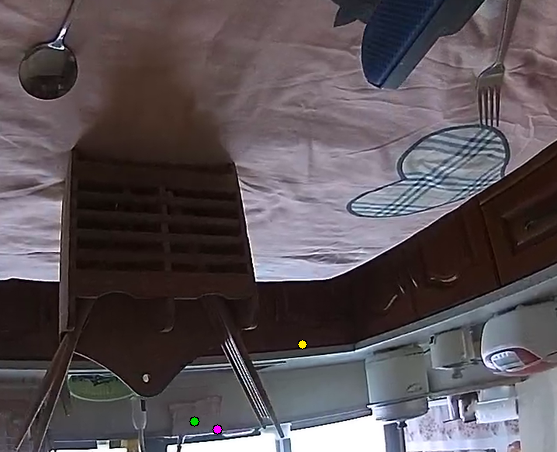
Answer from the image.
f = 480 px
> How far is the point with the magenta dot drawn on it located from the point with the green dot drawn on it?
Roughly 0.4ft.
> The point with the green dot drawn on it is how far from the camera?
Its depth is about 6.2ft.
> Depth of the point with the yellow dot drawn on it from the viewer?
Estimated at 5.4ft.
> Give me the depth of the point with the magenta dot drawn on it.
6.3ft, roughly.
